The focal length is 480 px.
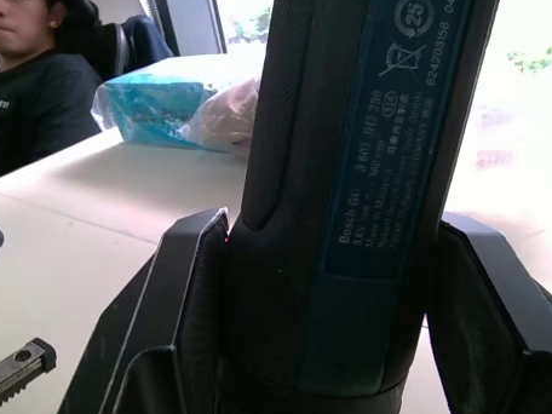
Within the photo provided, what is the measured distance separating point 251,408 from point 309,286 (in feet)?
0.086

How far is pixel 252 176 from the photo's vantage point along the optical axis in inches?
3.06

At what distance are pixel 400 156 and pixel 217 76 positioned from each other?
20.46 inches

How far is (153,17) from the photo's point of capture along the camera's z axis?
3.832 ft

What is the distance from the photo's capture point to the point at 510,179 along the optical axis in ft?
1.273

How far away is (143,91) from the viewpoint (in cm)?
61.1

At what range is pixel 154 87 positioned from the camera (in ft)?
1.959

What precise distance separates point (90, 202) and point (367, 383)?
1.604ft

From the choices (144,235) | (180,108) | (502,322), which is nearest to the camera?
(502,322)

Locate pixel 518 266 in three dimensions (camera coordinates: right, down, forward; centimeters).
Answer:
(3.5, 0.9, 6.9)

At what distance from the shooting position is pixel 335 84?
0.219 feet

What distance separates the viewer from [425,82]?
6.6 centimetres

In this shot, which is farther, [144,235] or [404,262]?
[144,235]

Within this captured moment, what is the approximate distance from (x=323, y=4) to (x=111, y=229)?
42.1 cm

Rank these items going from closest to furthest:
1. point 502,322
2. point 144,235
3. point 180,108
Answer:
point 502,322
point 144,235
point 180,108

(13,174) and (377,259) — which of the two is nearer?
(377,259)

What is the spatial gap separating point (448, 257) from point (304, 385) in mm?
32

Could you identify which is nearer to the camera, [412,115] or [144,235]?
[412,115]

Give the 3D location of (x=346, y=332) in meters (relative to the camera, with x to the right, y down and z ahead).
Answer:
(0.011, 0.020, 0.077)

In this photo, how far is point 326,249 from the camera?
72mm

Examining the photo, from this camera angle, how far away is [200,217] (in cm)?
8.9

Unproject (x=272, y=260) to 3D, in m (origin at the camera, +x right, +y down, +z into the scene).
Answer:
(-0.001, 0.009, 0.076)

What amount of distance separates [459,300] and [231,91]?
1.530 ft
